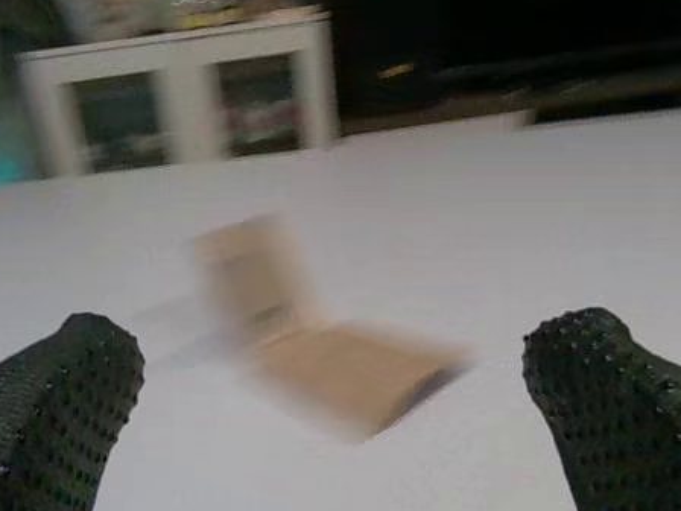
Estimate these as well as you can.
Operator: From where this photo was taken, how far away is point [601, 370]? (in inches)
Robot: 3.4 in
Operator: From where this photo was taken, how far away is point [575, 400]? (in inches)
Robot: 3.7 in
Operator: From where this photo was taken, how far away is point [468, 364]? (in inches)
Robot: 10.9 in
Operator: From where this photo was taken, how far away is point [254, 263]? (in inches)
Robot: 12.8 in
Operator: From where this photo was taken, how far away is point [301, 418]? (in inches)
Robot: 9.8 in
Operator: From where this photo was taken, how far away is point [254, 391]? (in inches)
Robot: 10.6 in
